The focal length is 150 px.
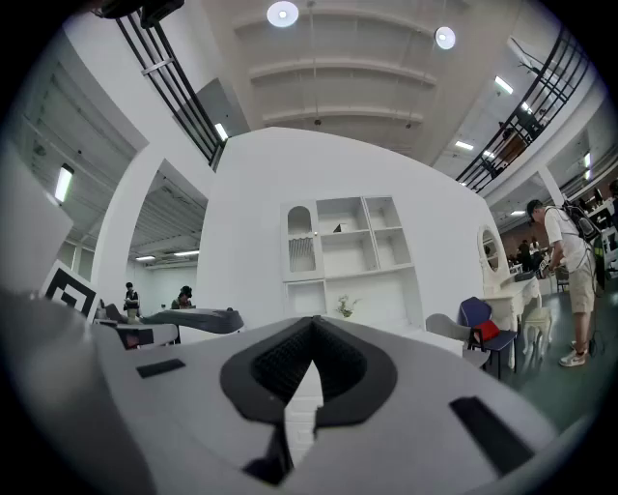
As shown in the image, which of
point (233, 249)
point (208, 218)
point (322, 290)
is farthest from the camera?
point (208, 218)

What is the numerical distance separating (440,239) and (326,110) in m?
4.694

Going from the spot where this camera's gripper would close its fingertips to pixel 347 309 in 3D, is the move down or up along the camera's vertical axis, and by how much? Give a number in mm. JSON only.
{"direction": "down", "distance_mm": 370}

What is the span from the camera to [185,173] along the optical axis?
3.910ft

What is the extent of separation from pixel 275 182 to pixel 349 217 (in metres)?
0.911

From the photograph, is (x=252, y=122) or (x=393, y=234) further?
(x=252, y=122)

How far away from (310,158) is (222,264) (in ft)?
5.203

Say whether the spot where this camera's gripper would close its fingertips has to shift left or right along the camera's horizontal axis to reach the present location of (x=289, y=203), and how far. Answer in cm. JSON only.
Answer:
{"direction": "left", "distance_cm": 17.4}

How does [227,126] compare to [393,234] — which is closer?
[393,234]

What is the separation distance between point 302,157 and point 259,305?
1748 millimetres

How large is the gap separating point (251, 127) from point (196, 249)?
10.915ft

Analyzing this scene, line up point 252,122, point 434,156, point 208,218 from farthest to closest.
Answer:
point 434,156, point 252,122, point 208,218

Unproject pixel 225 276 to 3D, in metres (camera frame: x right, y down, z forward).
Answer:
(-0.815, 0.275, 1.263)

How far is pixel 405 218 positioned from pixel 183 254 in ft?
14.182

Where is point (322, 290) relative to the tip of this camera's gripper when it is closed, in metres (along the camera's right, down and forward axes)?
(0.096, 0.307, 1.076)

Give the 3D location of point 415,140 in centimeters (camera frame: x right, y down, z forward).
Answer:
(377.0, -384.5, 392.5)

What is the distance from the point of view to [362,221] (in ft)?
3.971

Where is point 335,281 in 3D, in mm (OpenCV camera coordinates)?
(204, 292, 1202)

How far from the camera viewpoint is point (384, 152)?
1.682 m

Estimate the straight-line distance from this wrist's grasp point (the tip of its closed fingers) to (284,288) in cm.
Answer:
92.3

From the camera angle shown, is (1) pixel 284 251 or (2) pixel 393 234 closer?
(1) pixel 284 251

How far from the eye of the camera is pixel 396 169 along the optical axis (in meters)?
1.570

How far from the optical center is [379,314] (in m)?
1.098

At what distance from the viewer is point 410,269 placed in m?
1.015

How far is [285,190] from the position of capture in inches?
59.54

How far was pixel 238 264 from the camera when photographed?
1.290 meters

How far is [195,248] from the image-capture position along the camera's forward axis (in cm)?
282.1
